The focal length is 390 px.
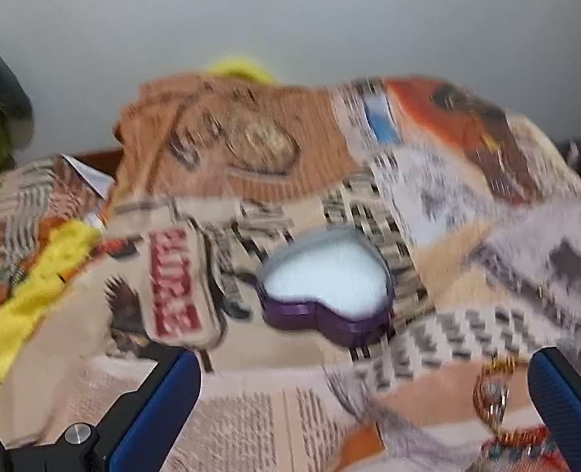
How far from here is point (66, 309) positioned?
293 mm

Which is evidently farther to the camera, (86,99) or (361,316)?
(86,99)

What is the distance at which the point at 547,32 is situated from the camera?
124.3cm

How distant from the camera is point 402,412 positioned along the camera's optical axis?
184mm

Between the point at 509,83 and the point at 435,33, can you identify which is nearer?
the point at 435,33

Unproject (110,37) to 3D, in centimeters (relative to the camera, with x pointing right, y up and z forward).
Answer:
(-70.4, 72.2, 121.4)

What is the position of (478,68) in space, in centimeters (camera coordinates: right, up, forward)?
(74.5, 70.1, 136.6)

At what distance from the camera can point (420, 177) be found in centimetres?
44.3

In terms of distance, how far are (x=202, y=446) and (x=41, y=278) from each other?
0.326 m

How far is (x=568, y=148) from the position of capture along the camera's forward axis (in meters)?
1.307

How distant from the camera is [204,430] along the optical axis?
214mm

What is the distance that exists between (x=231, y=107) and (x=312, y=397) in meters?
0.509

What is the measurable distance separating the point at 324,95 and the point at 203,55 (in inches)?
28.54

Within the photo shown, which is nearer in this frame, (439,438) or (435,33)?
(439,438)

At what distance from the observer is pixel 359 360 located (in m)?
0.259

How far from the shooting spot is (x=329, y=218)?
1.243ft

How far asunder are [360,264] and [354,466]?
0.534ft

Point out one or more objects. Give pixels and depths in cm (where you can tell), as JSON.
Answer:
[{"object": "thin gold bracelet", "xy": [494, 390]}, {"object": "heart-shaped box", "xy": [328, 285], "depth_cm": 28.4}]
